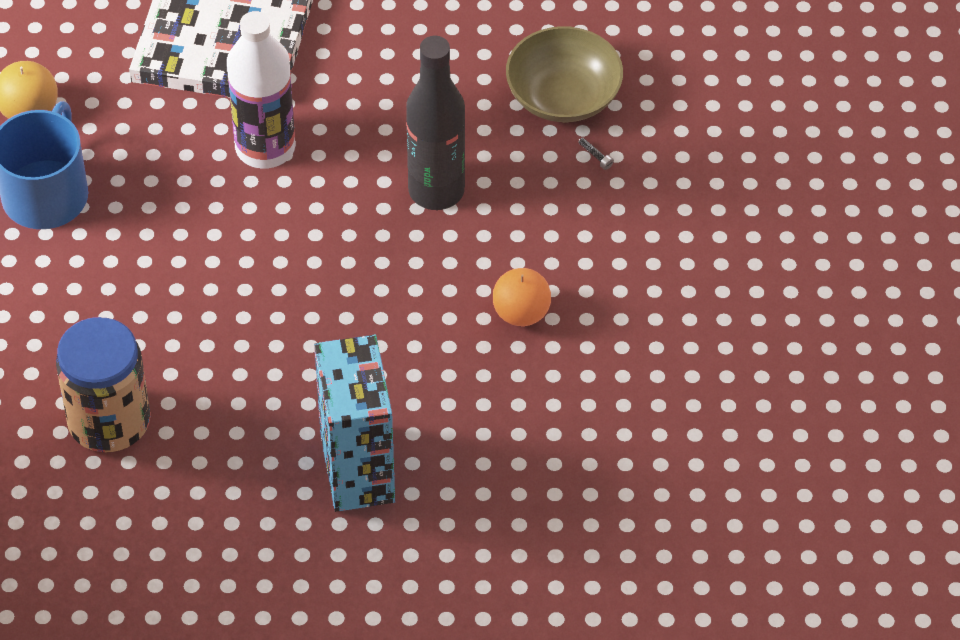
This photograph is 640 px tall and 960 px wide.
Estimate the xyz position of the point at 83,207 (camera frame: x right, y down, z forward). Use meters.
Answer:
(-0.418, -0.119, 3.271)

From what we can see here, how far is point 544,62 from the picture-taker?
3.376m

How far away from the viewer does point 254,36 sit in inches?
124.09

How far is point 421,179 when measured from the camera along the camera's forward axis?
323.5 cm

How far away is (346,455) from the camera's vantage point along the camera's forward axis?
297.7 cm

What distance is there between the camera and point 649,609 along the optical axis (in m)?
2.996

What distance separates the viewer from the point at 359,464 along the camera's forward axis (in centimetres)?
299.4

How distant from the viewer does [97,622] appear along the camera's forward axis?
298.5 cm

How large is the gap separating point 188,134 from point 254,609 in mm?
592

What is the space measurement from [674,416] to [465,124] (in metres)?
0.431

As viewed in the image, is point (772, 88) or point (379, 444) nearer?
point (379, 444)

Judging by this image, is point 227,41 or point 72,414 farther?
point 227,41

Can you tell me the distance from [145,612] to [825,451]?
2.276 feet

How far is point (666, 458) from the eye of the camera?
3.095 metres

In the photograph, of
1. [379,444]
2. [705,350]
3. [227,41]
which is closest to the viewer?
[379,444]

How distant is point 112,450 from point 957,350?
864mm

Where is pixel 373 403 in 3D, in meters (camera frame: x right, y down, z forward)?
(-0.101, 0.079, 2.938)

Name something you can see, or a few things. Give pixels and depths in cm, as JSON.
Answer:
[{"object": "jar", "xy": [103, 384], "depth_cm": 299.8}, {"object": "bottle", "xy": [261, 95], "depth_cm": 320.2}]
